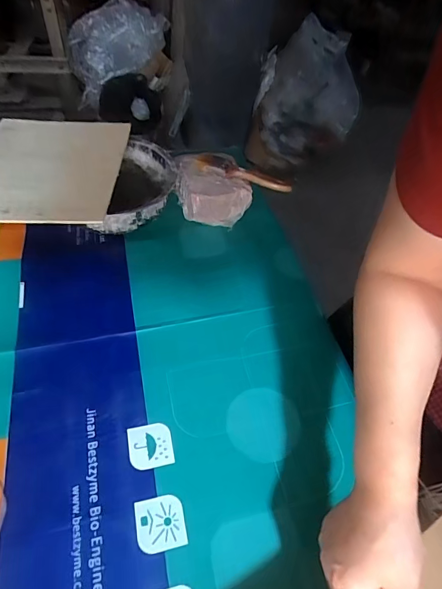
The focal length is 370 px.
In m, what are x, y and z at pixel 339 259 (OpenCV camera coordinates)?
(0.473, -0.138, 1.484)

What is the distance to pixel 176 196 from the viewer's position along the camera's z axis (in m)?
0.70

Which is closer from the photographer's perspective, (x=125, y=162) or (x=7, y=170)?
(x=7, y=170)

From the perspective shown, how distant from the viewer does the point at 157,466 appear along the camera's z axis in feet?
1.42

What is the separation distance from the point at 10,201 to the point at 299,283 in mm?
473

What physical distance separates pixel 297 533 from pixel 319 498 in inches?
1.73

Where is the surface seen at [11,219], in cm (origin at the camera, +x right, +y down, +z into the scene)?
(-30.6, -11.0, 54.5)

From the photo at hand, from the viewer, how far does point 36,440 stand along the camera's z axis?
437 millimetres

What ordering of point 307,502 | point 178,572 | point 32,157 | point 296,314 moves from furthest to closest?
point 32,157 > point 296,314 > point 307,502 > point 178,572

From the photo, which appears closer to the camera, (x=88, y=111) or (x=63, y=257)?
(x=63, y=257)

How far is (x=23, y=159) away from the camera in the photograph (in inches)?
26.29

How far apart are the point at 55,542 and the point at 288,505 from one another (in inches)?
9.65

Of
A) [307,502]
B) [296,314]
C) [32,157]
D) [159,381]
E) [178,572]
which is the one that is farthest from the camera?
[32,157]

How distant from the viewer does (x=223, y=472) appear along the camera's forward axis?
17.11 inches

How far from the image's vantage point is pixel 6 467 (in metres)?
0.41

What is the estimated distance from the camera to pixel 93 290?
58.9 centimetres

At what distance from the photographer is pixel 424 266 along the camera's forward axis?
309mm

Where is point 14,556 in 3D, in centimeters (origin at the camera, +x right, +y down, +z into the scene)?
(-20.3, 25.9, 36.8)

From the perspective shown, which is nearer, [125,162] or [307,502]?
[307,502]

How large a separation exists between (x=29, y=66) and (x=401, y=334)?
2484mm

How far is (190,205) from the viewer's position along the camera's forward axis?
64.7 cm

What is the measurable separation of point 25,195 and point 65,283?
147 millimetres

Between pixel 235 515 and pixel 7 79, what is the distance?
2.60 m
